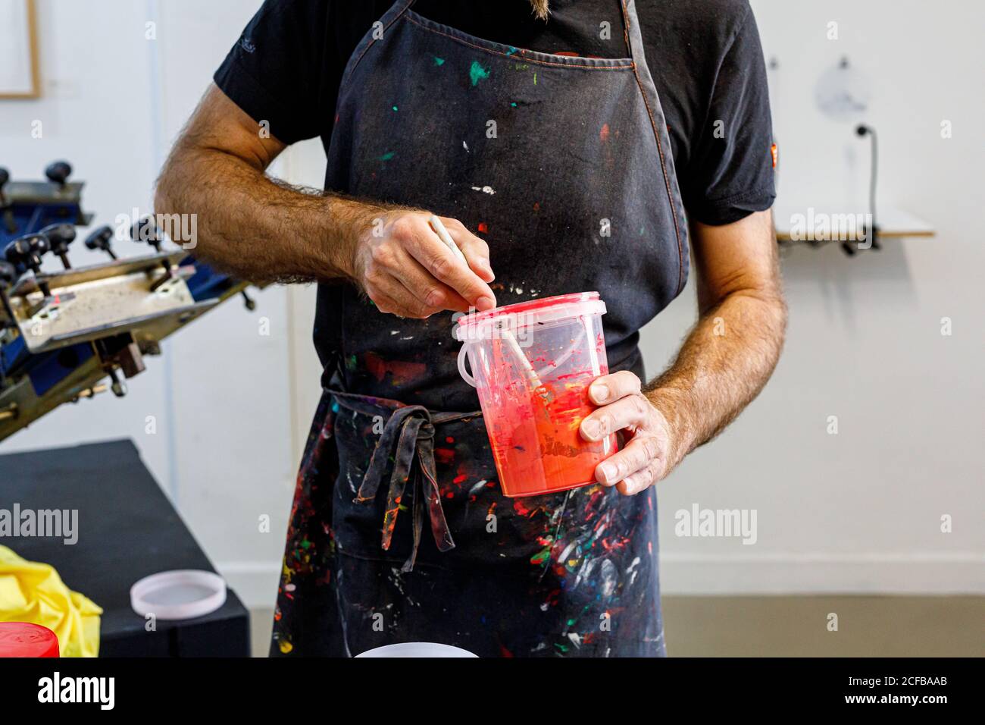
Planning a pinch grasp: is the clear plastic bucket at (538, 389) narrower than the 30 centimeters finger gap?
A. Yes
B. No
A.
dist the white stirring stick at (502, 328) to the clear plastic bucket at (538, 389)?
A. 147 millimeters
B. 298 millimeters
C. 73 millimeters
C.
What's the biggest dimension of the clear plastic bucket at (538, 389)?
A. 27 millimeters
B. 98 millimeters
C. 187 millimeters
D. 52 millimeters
C.
